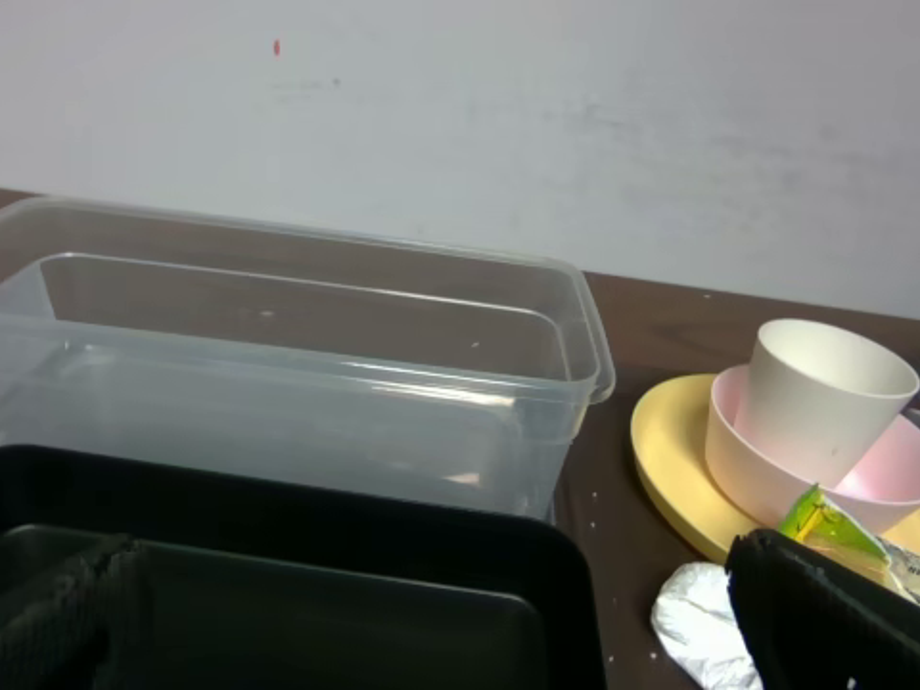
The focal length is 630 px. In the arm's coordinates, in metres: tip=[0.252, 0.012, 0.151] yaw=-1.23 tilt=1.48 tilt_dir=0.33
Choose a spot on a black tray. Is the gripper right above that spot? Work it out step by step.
Black tray: pixel (328, 587)
Going straight down, the gripper lands: below the picture
Error right in the picture ≈ -0.026 m
Error up in the picture ≈ 0.115 m
Picture right, in the arm's axes = (cos(yaw), sin(yaw)) = (cos(-1.23), sin(-1.23)) = (0.334, -0.942)
Picture up, in the arm's axes = (-sin(yaw), cos(yaw)) = (0.942, 0.334)
Move = error right × picture right + error up × picture up = -0.026 × (0.334, -0.942) + 0.115 × (0.942, 0.334) = (0.100, 0.063) m
Target = tip + move = (0.252, 0.012) + (0.100, 0.063) = (0.352, 0.075) m
Length of the move = √(0.100² + 0.063²) = 0.118 m
Lined up (within 0.02 m)? 0.118 ≥ 0.02, so no
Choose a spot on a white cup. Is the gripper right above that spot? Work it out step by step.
White cup: pixel (827, 422)
Going straight down, the gripper lands: below the picture
Error right in the picture ≈ 0.206 m
Error up in the picture ≈ 0.178 m
Picture right, in the arm's axes = (cos(yaw), sin(yaw)) = (cos(-1.23), sin(-1.23)) = (0.334, -0.942)
Picture up, in the arm's axes = (-sin(yaw), cos(yaw)) = (0.942, 0.334)
Move = error right × picture right + error up × picture up = 0.206 × (0.334, -0.942) + 0.178 × (0.942, 0.334) = (0.236, -0.135) m
Target = tip + move = (0.252, 0.012) + (0.236, -0.135) = (0.488, -0.123) m
Length of the move = √(0.236² + (-0.135)²) = 0.272 m
Lined up (within 0.02 m)? 0.272 ≥ 0.02, so no
